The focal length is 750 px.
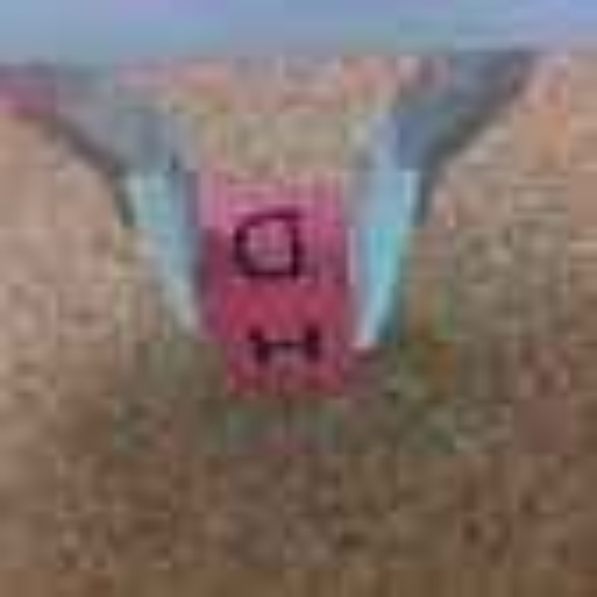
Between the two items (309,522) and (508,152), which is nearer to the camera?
(309,522)

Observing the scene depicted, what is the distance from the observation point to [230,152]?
23.2 cm

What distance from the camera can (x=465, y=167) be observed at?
220 mm

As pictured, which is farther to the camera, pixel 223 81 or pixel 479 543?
pixel 223 81

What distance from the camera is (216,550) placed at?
0.171 metres

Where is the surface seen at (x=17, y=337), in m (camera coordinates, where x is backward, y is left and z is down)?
(-0.204, 0.078, 0.010)

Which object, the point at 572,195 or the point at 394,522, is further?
the point at 572,195

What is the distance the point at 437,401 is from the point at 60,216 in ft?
0.406

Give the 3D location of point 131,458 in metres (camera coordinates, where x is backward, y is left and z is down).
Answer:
(-0.184, 0.043, 0.039)

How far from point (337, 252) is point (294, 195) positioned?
17 millimetres

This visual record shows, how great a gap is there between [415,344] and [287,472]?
0.152ft

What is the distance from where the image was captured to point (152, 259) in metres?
0.214

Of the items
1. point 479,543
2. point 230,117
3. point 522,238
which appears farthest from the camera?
point 230,117

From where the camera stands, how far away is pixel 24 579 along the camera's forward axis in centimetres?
17.2

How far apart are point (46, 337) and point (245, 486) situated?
70 millimetres

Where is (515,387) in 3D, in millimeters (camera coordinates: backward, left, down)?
(-184, -51, 22)

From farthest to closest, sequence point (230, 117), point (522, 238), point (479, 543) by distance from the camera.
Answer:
1. point (230, 117)
2. point (522, 238)
3. point (479, 543)

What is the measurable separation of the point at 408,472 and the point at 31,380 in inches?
3.94

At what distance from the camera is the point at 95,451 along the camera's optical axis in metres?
0.186

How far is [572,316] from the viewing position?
19.2cm

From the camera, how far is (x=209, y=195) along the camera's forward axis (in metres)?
0.162

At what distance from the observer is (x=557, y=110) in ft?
0.746

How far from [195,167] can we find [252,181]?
0.019 metres
